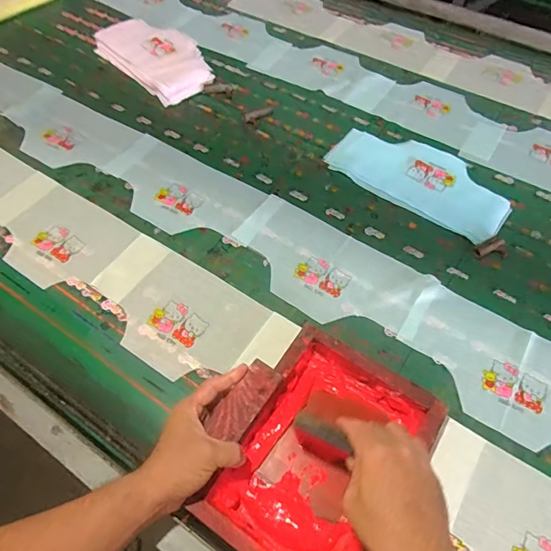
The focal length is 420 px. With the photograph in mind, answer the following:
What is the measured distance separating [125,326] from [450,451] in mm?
483

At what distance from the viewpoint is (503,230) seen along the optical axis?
0.736 m

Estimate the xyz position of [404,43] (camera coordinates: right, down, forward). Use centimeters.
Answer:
(32.8, -59.1, 107.1)

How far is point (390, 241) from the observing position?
0.714m

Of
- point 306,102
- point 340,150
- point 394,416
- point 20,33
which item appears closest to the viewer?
point 394,416

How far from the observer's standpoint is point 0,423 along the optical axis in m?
1.793

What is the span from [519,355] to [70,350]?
0.652 meters

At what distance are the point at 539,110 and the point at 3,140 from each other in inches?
44.92

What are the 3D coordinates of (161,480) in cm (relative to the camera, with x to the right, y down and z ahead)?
(-11.8, 21.2, 43.5)

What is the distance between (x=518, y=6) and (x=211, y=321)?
1768 millimetres

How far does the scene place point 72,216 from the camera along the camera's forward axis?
2.436 feet

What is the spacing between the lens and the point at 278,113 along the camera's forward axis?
0.915 meters

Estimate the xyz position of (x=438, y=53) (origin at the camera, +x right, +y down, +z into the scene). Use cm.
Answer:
(40.0, -54.7, 103.3)

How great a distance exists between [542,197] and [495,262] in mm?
205

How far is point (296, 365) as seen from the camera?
1.850 ft

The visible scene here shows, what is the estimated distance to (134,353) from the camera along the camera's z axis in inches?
23.97

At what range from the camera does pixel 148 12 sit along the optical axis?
1171 millimetres

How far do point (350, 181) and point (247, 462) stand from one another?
52.6 cm

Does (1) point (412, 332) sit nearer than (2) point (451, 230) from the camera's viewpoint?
Yes

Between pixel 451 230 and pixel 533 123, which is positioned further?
pixel 533 123

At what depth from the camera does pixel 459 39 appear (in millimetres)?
1067

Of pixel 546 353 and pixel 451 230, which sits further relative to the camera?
pixel 451 230

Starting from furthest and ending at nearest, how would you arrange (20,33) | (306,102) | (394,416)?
(20,33) → (306,102) → (394,416)
